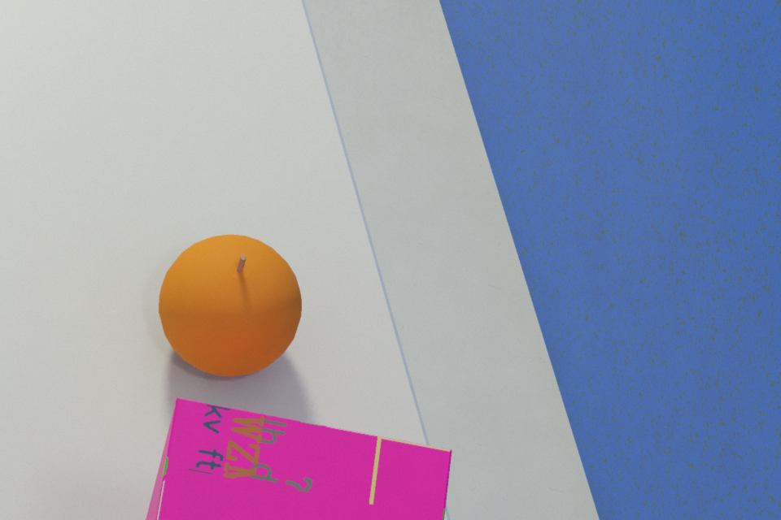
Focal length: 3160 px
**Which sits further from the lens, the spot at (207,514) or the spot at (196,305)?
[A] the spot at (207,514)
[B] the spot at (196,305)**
B

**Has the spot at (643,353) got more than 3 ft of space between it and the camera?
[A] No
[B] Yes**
B

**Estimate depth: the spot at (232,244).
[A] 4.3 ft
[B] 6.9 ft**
A

